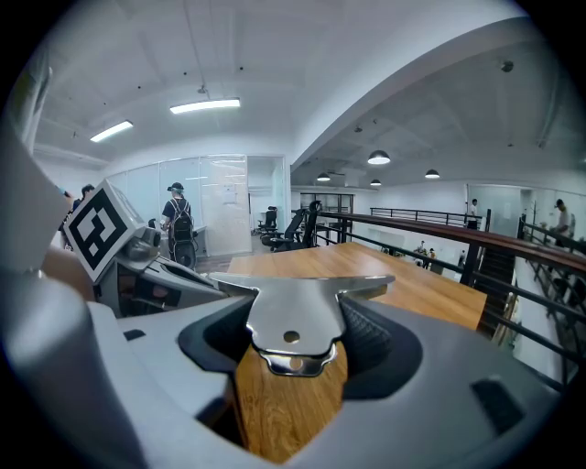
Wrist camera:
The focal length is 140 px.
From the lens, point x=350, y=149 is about 4.3m away.
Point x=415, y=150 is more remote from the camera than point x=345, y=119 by 2.1m.
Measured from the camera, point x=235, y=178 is 3.0m away.
